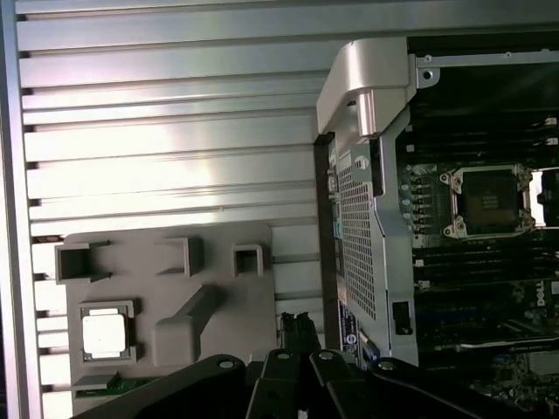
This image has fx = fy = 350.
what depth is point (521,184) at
14.1 inches.

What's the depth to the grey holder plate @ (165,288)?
14.2 inches.

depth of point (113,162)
14.4 inches.

